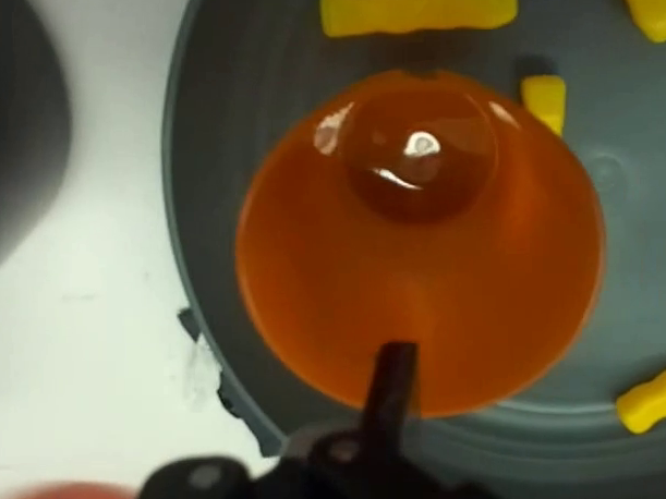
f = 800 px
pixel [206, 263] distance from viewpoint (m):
0.24
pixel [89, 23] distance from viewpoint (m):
0.24
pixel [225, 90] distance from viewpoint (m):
0.23
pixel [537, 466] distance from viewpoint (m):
0.29
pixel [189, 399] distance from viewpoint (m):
0.29
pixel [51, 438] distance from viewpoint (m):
0.30
